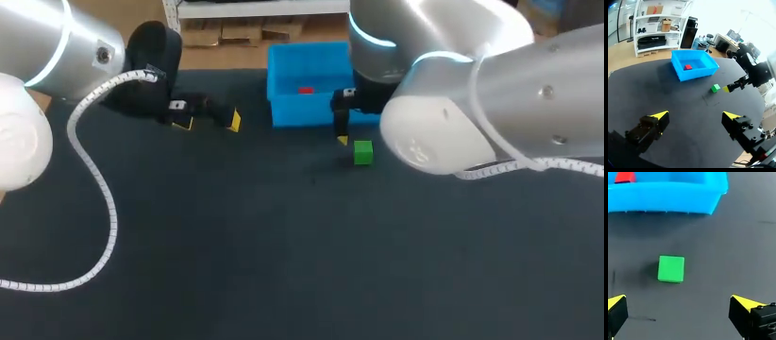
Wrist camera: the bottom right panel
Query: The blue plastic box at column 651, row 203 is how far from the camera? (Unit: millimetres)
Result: 197 millimetres
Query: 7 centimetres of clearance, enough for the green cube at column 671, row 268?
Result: yes
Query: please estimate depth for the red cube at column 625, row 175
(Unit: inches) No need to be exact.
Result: 8 inches
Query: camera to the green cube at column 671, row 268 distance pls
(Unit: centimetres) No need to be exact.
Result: 17 centimetres
